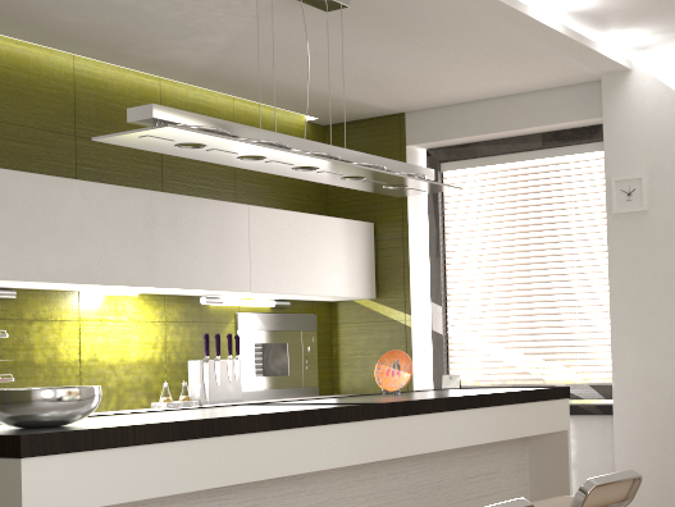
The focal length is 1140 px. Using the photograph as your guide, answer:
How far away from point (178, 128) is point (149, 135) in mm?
134

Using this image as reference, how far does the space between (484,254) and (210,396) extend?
174cm

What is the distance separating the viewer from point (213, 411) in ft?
12.4

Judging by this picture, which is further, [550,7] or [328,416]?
[550,7]

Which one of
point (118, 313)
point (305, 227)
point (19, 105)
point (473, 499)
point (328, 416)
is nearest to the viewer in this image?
point (328, 416)

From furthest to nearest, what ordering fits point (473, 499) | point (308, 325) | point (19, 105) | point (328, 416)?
1. point (308, 325)
2. point (19, 105)
3. point (473, 499)
4. point (328, 416)

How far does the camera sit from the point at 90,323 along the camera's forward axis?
5263mm

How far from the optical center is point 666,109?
5389mm

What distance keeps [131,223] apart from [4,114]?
26.7 inches

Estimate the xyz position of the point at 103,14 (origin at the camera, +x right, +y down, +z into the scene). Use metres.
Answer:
(-0.91, -0.93, 4.64)

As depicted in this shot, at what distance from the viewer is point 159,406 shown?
5.37 metres

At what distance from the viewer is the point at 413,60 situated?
17.5 ft

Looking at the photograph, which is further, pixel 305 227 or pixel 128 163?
pixel 305 227

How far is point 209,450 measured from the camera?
320cm

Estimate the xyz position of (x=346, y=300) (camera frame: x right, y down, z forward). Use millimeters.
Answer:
(53, 270, 6572)

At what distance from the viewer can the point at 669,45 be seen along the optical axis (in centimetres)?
540

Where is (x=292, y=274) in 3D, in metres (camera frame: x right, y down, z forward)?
(-0.23, 0.11, 5.90)

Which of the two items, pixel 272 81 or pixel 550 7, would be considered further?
pixel 272 81

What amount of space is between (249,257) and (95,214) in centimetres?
95

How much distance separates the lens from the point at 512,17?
4663mm

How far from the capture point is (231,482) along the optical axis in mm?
3258

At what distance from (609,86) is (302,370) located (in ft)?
7.53

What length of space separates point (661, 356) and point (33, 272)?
2.86 metres
